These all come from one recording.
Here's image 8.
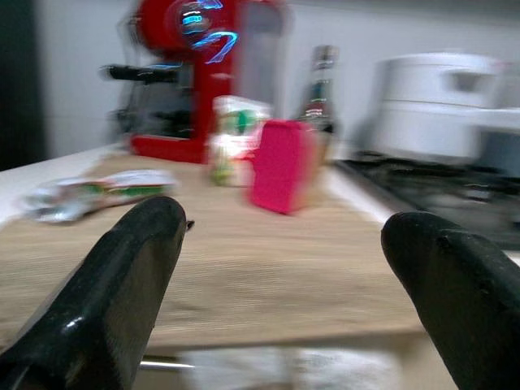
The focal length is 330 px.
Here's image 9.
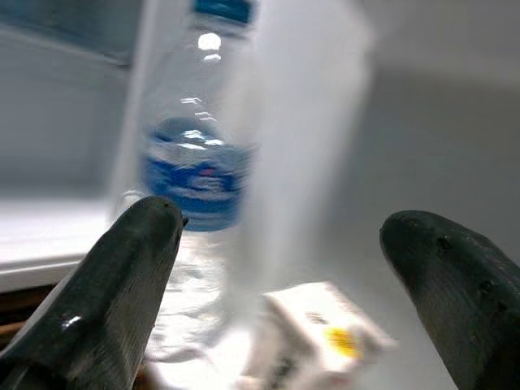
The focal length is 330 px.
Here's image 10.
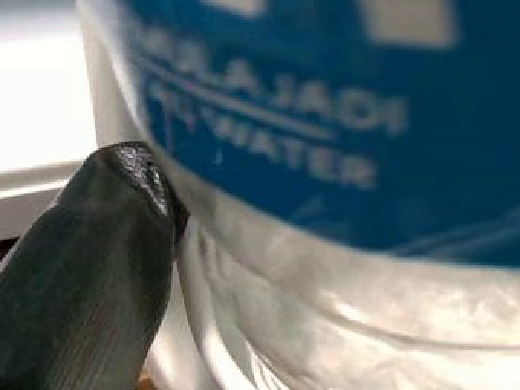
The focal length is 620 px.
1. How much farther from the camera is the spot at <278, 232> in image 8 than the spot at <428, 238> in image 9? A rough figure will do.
8 in
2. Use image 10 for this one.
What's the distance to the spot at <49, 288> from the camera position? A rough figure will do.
3 in
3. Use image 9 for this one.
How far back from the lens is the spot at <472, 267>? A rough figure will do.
3 in
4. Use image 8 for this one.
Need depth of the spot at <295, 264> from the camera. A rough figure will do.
9 in
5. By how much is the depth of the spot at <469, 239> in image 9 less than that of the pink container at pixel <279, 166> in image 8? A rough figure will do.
10 in
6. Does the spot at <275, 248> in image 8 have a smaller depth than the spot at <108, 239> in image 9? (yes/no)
no
